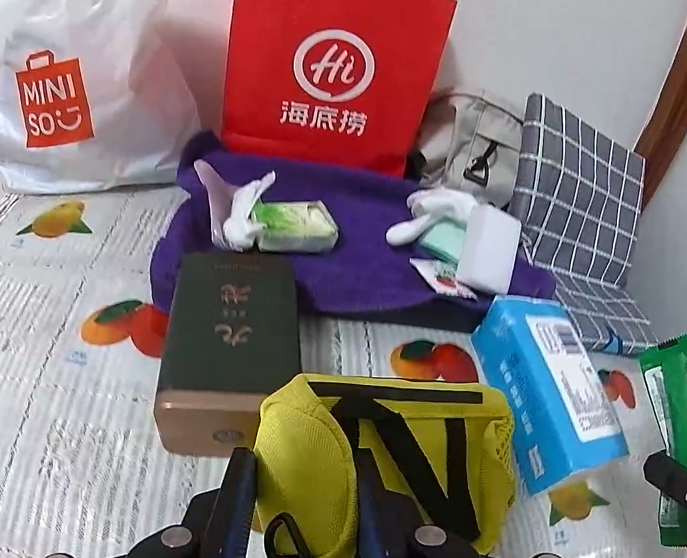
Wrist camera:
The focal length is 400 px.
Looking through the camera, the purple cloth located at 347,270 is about 376 millimeters away.
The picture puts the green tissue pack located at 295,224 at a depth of 370 millimeters.
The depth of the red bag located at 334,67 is 398 millimeters.
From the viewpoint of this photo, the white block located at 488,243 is 374 millimeters away.
